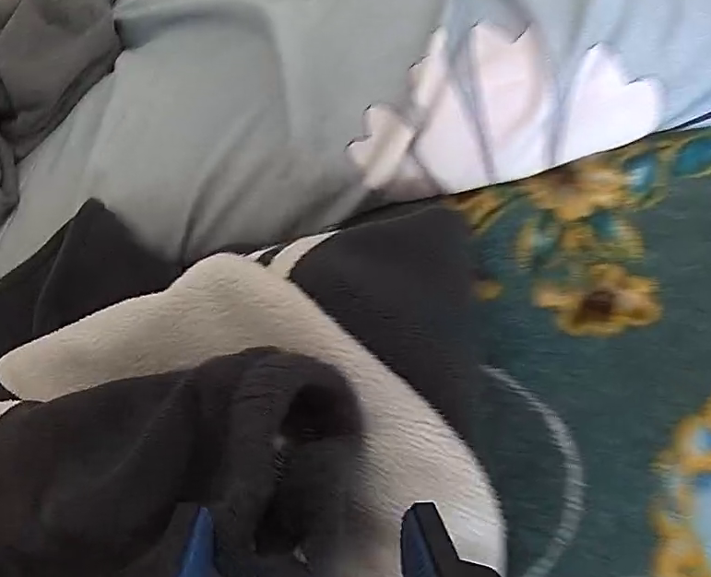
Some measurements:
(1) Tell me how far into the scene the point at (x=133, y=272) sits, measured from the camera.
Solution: It's roughly 24.0 cm from the lens.
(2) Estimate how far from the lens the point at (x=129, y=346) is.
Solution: Estimated at 19.6 cm.
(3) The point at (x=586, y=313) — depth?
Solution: About 18.7 cm from the camera.
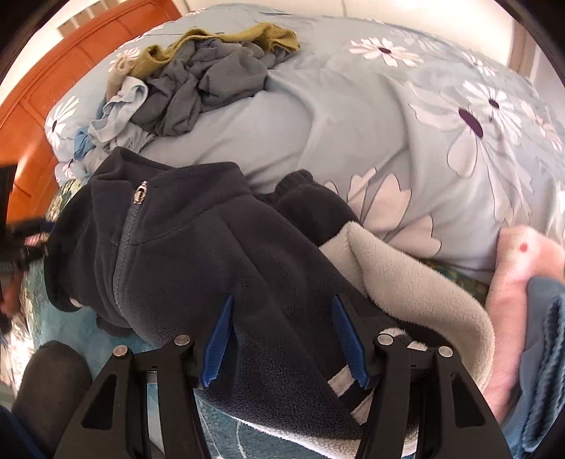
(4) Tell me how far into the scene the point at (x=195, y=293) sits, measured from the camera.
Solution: It's roughly 11.5 cm from the lens.
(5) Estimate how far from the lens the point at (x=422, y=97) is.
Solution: Estimated at 18.6 cm.
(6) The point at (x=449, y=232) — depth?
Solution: About 15.9 cm from the camera.
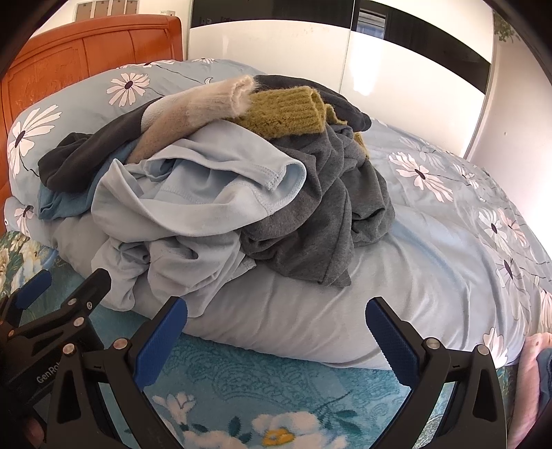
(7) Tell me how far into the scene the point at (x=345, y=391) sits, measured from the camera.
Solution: It's roughly 16.4 cm from the lens.
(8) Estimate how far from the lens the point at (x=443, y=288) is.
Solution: Estimated at 20.1 cm.
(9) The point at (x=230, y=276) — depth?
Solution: About 18.3 cm from the camera.
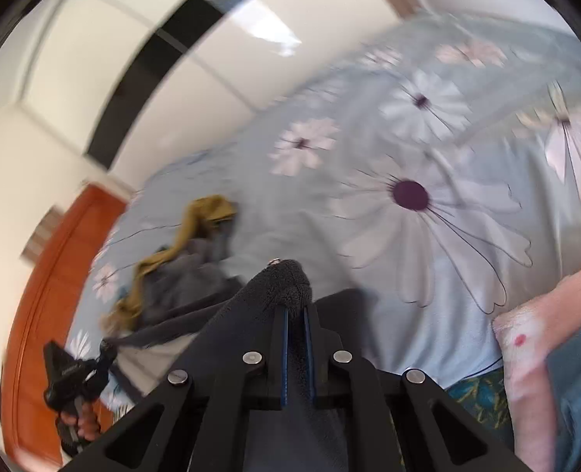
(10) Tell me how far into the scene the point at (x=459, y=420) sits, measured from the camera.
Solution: It's roughly 3.9 cm from the lens.
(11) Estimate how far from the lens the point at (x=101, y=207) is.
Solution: Estimated at 111.3 cm.
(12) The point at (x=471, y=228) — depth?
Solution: About 15.5 cm from the camera.
